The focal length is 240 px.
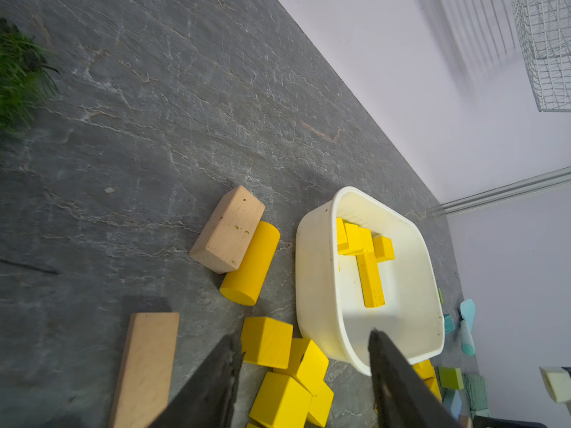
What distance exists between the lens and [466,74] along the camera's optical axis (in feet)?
1.574

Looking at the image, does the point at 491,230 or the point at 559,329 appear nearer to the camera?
the point at 559,329

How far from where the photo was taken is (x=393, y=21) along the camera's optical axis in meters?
0.417

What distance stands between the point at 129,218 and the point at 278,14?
1.229 feet

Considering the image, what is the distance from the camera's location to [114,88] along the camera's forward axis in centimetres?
18.3

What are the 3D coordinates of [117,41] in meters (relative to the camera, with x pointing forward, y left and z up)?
(0.194, 0.130, 0.127)

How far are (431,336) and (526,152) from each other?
2.111 feet

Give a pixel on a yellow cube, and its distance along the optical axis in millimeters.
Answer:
(267, 341), 179 millimeters

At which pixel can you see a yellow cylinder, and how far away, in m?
[250, 263], 0.190 m

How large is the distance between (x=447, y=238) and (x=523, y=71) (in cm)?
44.5

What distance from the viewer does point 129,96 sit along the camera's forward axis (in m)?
0.189

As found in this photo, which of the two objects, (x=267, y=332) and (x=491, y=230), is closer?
(x=267, y=332)

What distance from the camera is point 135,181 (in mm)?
176

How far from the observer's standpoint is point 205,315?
0.184 meters

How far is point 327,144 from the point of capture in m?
0.373

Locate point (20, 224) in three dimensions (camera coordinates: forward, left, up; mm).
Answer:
(134, 138, -5)

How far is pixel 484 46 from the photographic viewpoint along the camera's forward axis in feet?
1.433

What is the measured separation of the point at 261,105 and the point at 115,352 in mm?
253

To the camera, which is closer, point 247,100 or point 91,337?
point 91,337

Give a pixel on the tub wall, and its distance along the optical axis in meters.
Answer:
(319, 259), 0.220 meters
